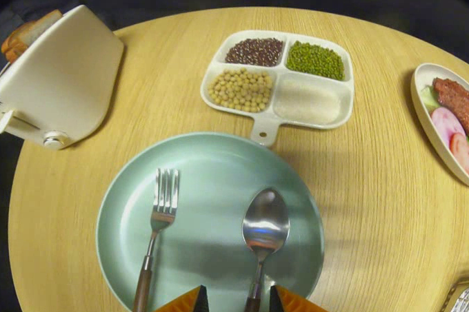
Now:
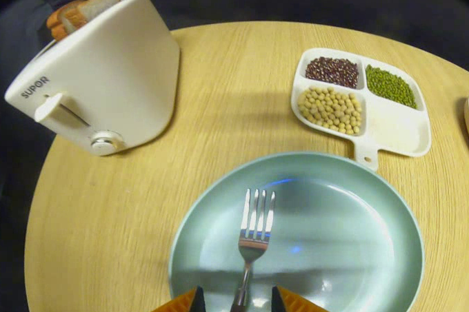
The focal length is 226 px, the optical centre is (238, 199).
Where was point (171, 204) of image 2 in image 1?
[105, 186]
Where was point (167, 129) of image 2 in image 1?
[105, 121]
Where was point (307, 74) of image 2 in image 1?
[227, 58]
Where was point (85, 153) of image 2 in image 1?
[46, 148]
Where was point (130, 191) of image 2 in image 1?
[78, 177]
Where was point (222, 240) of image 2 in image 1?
[137, 215]
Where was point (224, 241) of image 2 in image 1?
[138, 215]
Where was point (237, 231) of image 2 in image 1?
[150, 207]
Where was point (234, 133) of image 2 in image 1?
[155, 120]
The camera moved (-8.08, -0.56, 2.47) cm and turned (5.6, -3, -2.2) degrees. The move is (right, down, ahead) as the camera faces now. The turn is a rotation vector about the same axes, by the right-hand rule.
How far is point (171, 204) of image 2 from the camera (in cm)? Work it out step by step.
Match in image 1: (105, 186)
Lens distortion: too large to triangulate
Estimated depth: about 23.1 cm
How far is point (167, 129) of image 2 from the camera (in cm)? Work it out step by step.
Match in image 1: (105, 121)
Lens distortion: too large to triangulate
Estimated depth: about 26.3 cm
